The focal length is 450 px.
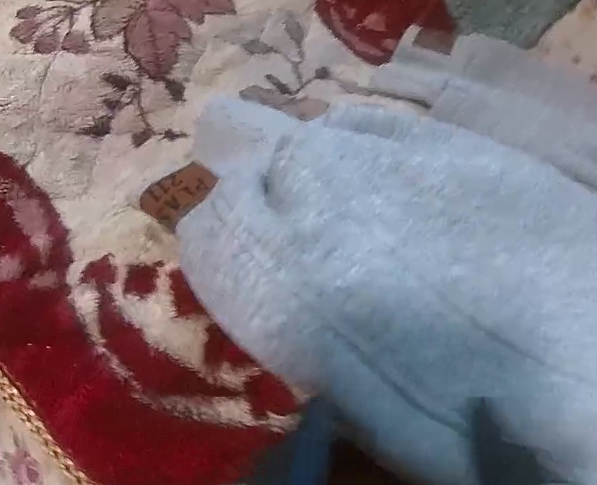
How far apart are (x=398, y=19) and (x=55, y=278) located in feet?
1.25

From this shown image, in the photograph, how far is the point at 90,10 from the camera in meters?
0.26

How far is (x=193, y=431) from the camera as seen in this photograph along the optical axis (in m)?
0.16

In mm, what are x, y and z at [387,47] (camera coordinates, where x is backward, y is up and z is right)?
(-399, 192, 78)

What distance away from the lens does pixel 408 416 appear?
0.13 metres

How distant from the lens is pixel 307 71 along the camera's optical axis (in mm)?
359

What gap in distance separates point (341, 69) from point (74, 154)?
0.23 metres

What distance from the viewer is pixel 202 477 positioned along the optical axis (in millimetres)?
145

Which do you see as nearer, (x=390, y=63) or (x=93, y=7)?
(x=93, y=7)

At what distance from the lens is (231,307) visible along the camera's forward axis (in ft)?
0.51

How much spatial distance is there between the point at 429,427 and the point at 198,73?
0.29 meters

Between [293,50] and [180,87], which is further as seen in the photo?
[293,50]

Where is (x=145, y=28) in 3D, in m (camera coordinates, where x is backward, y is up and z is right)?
(-0.283, 0.155, -0.118)

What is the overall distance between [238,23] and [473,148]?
231 mm

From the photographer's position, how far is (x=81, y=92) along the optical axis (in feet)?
0.83

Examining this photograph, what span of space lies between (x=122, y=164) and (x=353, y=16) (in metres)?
0.28

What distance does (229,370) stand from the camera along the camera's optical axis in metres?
0.17

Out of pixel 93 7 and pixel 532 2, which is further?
pixel 532 2

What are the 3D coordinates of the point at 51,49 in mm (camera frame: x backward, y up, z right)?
(-244, 130, -171)

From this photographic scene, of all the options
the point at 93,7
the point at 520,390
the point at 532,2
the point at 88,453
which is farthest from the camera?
the point at 532,2

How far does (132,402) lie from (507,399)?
0.14 metres

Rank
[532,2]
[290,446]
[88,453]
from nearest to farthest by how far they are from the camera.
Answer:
1. [290,446]
2. [88,453]
3. [532,2]

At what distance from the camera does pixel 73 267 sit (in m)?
0.21
